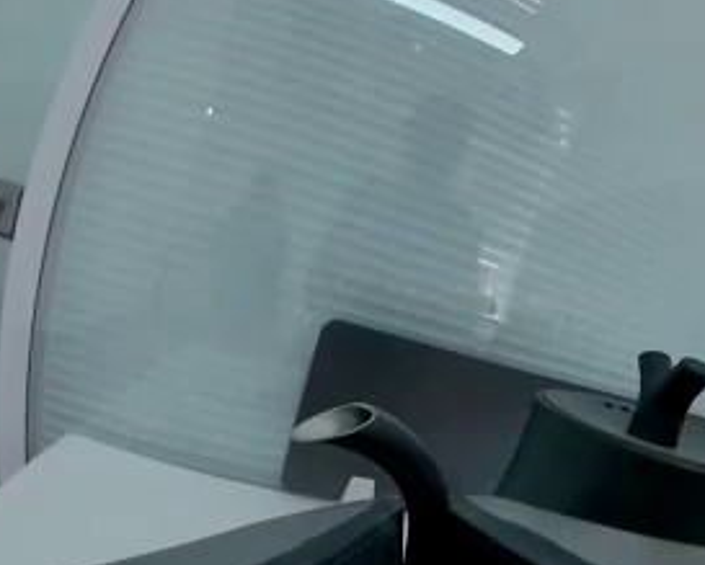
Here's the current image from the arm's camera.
(1) Let me know the depth of the spot at <427, 349>. A rough figure will do.
Solution: 0.46 m
(2) Could you estimate how far the spot at <564, 303> is from the camera? A rough figure will do.
Solution: 0.51 m
(3) the camera and the spot at <293, 501> more than 0.2 m apart? True or false?
Solution: True
(4) What distance is the spot at <401, 91> from the camera at? A rough figure will do.
Solution: 0.47 m
(5) i need the depth for the spot at <703, 9>
A rough figure will do.
Solution: 0.49 m
